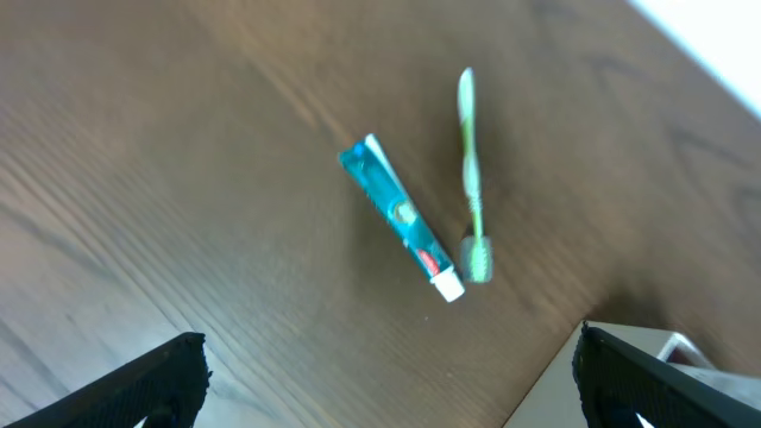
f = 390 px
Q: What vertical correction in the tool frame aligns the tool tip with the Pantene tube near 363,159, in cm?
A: The up/down move of the end effector in its own frame that lines it up with the Pantene tube near 363,159 is 2.5 centimeters down.
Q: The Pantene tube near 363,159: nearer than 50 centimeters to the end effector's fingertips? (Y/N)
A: Y.
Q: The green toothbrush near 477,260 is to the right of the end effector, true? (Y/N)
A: Y.
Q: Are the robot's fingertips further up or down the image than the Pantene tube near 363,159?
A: The robot's fingertips are further down in the image.
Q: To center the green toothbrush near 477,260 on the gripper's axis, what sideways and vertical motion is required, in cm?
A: You'd move 7.4 centimeters to the right and 9.5 centimeters down.
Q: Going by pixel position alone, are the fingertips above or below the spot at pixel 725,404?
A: In the 2D image, the fingertips are above the spot at pixel 725,404.
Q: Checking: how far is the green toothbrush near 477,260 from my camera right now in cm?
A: Close to 30.5 centimeters.
